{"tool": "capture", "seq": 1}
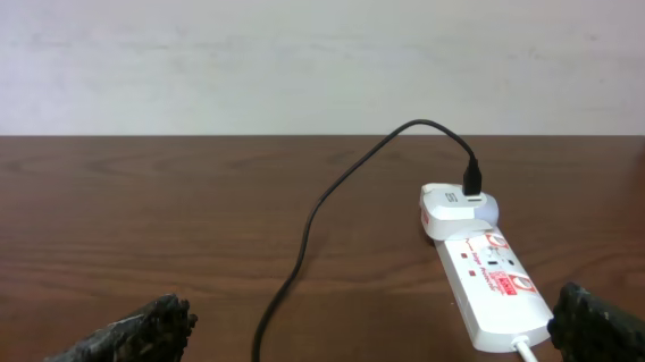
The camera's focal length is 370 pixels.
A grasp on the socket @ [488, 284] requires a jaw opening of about 2.6 in.
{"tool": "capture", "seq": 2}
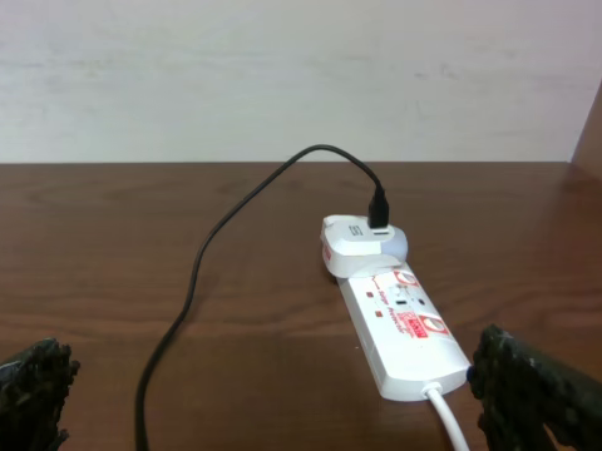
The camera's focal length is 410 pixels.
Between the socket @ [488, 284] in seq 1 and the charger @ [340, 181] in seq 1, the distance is 8.9 in.
